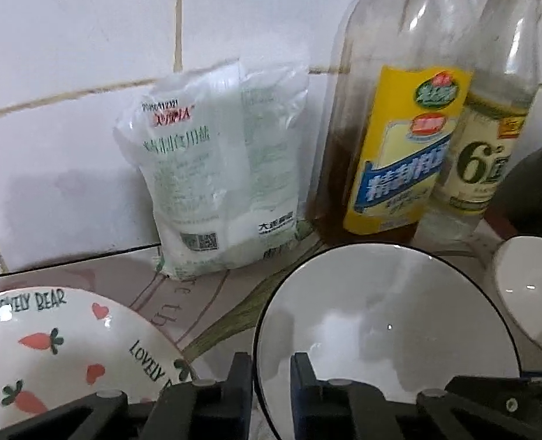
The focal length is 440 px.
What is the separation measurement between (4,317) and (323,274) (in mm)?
188

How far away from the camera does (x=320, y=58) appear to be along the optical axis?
0.28 m

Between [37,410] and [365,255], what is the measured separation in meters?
0.20

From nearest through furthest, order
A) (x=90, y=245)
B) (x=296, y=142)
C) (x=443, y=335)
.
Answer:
1. (x=443, y=335)
2. (x=296, y=142)
3. (x=90, y=245)

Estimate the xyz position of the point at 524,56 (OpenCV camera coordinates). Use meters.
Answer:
(0.188, -0.126, 0.268)

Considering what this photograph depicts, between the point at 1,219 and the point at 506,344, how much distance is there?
322mm

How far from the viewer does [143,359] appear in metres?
0.22

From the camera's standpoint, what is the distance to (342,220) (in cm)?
31.8

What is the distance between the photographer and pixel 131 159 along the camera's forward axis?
0.26 m

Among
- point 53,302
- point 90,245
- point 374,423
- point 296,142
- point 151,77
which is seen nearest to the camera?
point 374,423

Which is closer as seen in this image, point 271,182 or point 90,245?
point 271,182

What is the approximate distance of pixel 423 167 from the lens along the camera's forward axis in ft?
0.95

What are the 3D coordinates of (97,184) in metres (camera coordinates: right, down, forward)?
(-0.120, -0.026, 0.285)

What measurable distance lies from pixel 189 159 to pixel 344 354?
0.14m

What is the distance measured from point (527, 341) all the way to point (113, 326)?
0.803ft

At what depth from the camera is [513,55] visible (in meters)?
0.27

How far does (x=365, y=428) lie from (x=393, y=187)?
23.2 centimetres

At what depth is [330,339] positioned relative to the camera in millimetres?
208

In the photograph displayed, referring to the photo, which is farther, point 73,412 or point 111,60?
point 111,60

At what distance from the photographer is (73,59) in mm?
221

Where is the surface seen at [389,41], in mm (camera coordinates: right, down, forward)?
(69, -106, 233)

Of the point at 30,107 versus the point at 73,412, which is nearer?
the point at 73,412

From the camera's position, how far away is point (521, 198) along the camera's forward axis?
0.47m
